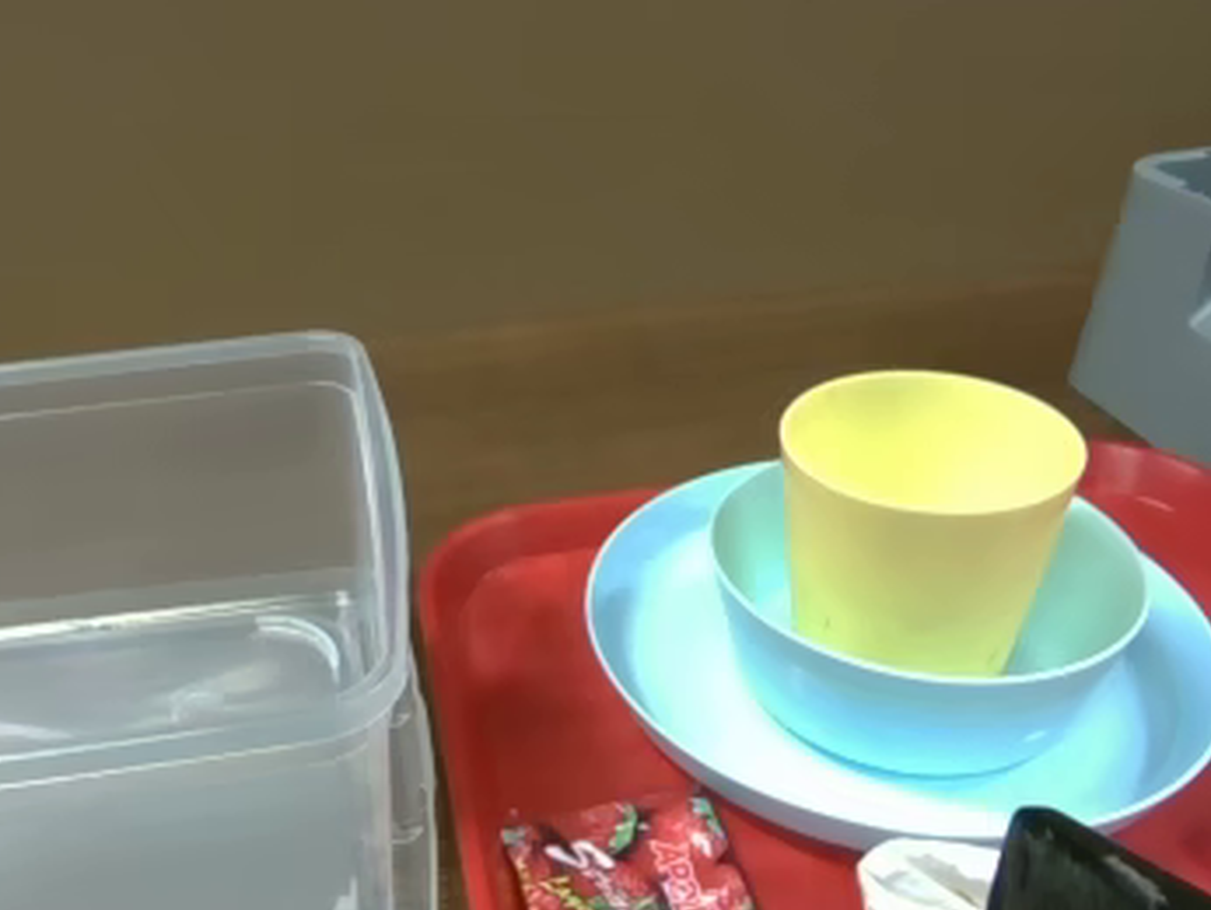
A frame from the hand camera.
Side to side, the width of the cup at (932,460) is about 7 cm.
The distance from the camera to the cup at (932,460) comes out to 32 cm.
